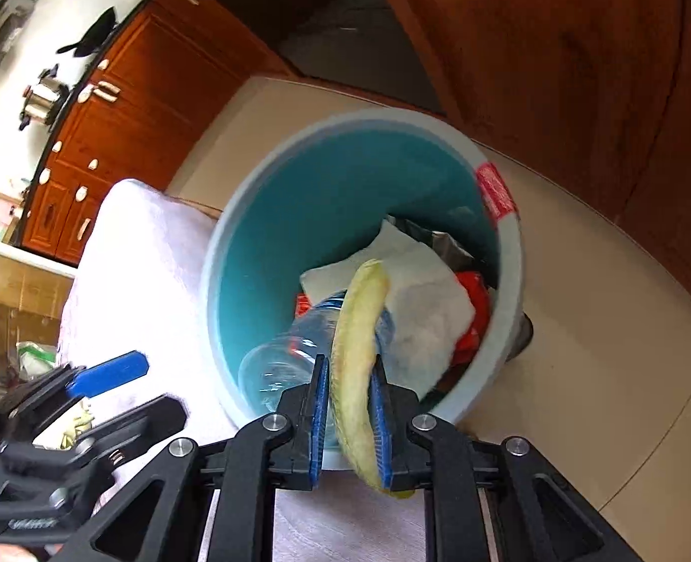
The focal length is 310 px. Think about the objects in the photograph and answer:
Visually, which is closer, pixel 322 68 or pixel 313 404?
pixel 313 404

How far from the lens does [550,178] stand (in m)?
0.420

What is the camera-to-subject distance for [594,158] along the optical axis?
0.280m

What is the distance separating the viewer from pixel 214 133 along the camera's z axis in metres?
1.189

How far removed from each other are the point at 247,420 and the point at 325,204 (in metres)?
0.187

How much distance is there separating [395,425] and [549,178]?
53.1 centimetres

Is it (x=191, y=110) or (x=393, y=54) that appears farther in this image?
(x=191, y=110)

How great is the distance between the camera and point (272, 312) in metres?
0.277

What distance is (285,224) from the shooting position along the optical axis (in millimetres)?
263

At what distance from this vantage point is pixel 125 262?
0.266 metres

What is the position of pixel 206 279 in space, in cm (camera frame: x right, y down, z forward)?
(-11.4, -0.2, 23.2)

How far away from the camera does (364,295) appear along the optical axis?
0.115 meters

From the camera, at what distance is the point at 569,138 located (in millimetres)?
293

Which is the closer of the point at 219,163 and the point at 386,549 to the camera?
the point at 386,549

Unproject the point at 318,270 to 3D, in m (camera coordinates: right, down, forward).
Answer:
(-0.027, -0.010, 0.305)

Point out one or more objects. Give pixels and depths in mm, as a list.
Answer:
- yellow peel [357, 346]: 107 mm

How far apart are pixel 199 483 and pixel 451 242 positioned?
258 mm

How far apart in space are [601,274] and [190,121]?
60.11 inches
